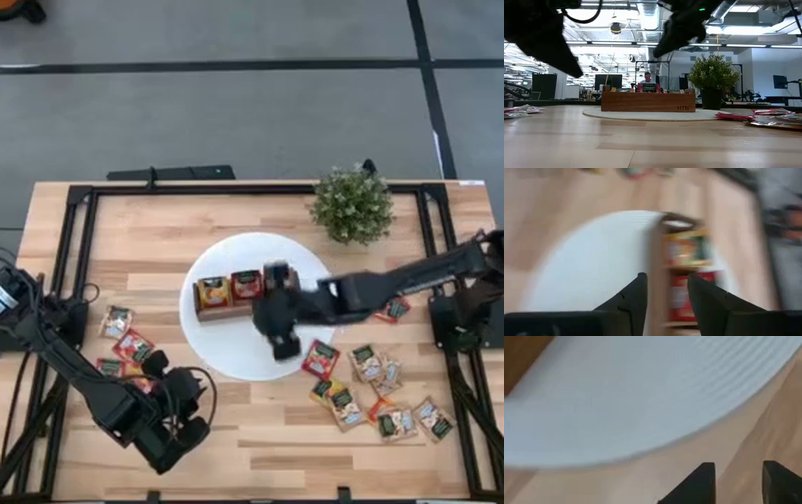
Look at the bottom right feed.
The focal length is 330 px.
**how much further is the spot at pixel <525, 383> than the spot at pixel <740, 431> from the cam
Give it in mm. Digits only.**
40

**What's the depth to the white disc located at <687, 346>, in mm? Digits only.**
220

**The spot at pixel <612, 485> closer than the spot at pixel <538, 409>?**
Yes.

